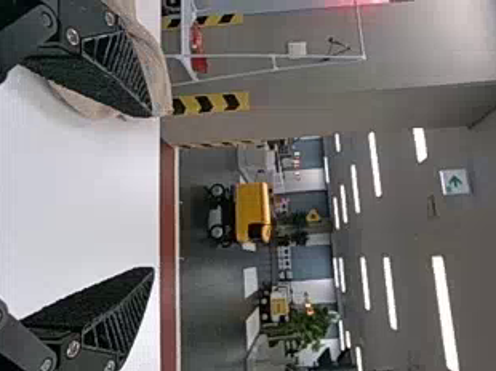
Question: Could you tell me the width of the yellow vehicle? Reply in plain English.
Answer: I'd put it at 41 cm.

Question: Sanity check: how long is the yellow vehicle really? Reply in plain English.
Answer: It measures roughly 72 cm.

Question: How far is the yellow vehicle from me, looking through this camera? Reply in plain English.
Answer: The depth is 431 cm.

